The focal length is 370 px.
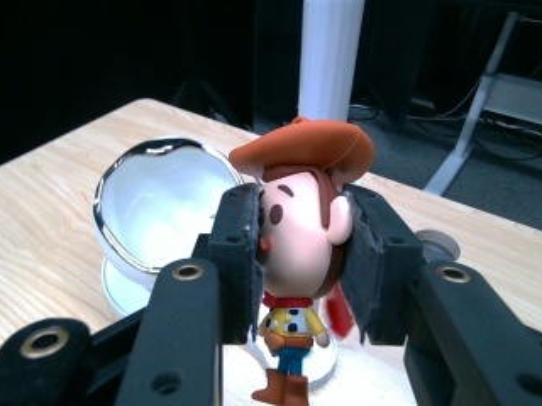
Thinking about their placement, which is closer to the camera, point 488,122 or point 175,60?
point 175,60

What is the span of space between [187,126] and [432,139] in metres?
1.47

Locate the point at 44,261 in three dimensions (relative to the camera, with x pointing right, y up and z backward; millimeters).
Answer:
(-237, -61, -383)

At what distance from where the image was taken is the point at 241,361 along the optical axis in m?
0.30

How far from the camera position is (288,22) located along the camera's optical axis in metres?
1.37

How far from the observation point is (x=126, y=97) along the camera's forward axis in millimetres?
1272

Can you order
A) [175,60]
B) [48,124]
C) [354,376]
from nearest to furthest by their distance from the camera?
[354,376] → [48,124] → [175,60]

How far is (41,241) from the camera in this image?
0.40 meters

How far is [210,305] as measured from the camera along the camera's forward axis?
2.44 inches

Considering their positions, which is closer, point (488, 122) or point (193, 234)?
point (193, 234)

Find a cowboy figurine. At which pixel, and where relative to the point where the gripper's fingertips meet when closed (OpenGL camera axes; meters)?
(300, 254), offset (-0.001, -0.006, 0.025)

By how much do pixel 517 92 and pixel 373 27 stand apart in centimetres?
68.5

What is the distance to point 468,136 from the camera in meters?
1.50

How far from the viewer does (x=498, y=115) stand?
176.9 centimetres

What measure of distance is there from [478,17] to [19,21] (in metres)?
1.73

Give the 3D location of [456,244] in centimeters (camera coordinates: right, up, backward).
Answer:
(19.5, -4.4, -38.8)

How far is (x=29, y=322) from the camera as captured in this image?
32.8 centimetres

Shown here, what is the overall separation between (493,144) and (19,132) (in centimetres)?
186.0
